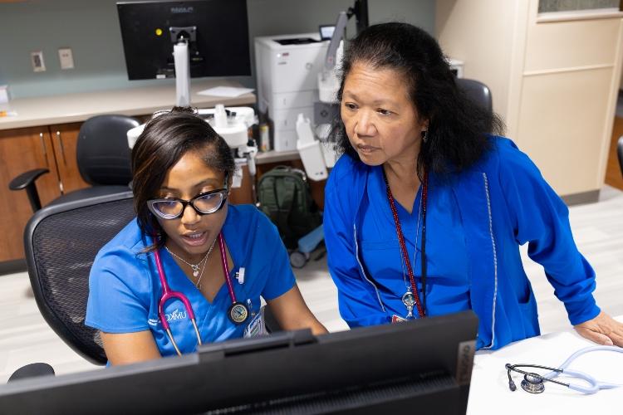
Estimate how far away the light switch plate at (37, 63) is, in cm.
328.9
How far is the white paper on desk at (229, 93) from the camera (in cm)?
321.5
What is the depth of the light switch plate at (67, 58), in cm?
332.2
